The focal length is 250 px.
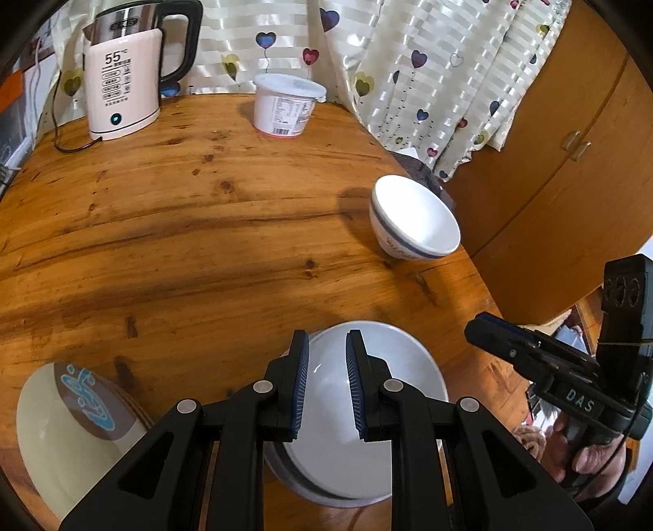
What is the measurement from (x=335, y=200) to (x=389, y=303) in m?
0.147

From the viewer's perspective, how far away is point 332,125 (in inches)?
17.66

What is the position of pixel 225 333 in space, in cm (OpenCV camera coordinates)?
(-7.8, 4.7, 18.2)

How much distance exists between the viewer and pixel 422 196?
0.283 metres

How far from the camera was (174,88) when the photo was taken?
1.149 feet

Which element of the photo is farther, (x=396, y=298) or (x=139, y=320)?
(x=396, y=298)

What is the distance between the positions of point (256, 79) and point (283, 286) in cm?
31.7

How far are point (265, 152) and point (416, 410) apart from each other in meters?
0.356

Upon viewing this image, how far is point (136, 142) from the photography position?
262mm

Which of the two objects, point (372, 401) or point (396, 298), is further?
point (396, 298)

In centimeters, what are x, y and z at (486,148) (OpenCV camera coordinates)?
(63.5, -49.1, 74.3)

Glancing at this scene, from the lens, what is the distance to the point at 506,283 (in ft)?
2.635

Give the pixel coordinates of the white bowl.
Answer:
[392, 368]

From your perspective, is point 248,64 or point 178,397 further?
point 248,64

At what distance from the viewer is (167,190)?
9.25 inches

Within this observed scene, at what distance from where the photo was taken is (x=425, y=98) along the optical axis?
655mm

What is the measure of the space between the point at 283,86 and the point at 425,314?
0.361 m

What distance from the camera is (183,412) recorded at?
62mm
